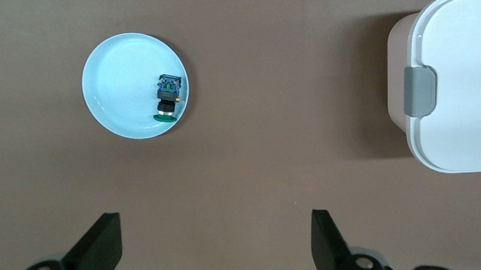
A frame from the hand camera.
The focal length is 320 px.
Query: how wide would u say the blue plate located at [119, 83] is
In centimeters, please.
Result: It's about 18.7 cm across.
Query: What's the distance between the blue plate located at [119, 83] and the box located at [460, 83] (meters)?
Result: They're about 0.518 m apart.
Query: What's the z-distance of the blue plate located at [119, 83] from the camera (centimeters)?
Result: The depth is 57.3 cm.
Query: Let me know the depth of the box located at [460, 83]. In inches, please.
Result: Approximately 15.7 in.
